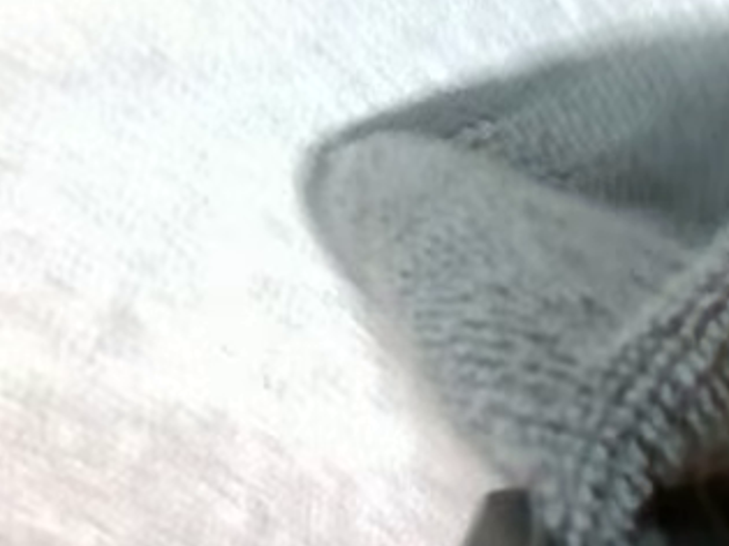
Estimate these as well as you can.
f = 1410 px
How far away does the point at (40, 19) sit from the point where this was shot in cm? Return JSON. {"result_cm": 44.7}
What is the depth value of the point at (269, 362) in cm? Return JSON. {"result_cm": 38.3}
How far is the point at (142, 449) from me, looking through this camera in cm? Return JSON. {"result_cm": 39.5}
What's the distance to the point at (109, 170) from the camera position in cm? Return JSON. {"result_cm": 42.1}
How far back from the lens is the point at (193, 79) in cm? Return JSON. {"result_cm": 41.6}
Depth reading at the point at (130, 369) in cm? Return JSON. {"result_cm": 40.2}
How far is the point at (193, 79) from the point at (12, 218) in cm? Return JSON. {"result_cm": 6.9}
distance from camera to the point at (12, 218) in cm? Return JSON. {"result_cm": 43.3}
